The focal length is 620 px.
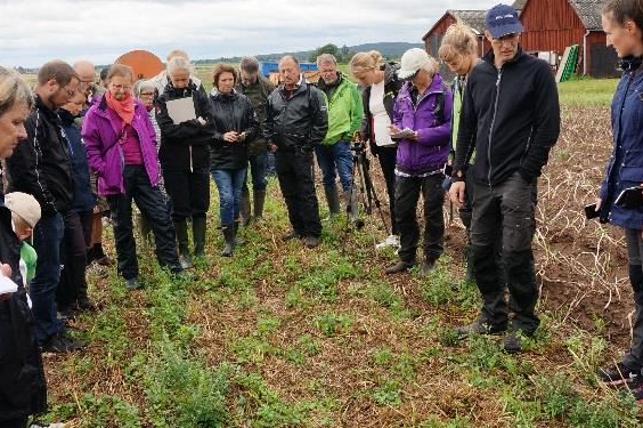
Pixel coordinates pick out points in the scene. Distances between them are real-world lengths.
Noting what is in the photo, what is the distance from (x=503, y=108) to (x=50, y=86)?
12.0ft

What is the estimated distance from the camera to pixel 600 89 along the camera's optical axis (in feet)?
86.7

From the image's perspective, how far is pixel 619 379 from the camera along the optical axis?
415 cm

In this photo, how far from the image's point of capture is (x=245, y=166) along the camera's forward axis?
7994 millimetres

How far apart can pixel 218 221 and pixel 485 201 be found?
534 centimetres

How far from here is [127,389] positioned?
456cm

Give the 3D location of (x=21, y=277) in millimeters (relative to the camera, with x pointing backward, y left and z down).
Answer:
(-2630, 1239, 262)

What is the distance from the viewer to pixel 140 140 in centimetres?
653

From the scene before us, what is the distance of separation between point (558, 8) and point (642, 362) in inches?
1515

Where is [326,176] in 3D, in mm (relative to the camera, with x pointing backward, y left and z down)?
(-8793, -81, -541)

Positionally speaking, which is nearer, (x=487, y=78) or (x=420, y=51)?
(x=487, y=78)

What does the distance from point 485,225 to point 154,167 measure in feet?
12.0

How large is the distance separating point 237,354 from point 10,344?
110 inches

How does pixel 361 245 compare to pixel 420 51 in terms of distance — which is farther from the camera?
pixel 361 245

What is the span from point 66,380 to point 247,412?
1.61 metres

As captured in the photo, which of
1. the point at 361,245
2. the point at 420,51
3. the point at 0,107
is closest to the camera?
the point at 0,107

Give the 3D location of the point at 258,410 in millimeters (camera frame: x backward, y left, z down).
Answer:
(-4099, 408, 1280)

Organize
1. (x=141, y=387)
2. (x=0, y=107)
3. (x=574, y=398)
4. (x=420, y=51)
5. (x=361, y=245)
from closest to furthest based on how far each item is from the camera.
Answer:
(x=0, y=107)
(x=574, y=398)
(x=141, y=387)
(x=420, y=51)
(x=361, y=245)

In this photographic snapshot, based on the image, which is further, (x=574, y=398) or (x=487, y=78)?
(x=487, y=78)

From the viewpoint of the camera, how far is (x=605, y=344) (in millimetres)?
4625

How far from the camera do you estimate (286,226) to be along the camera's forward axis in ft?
28.9

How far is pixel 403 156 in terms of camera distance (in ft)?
20.6

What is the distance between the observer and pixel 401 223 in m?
6.59
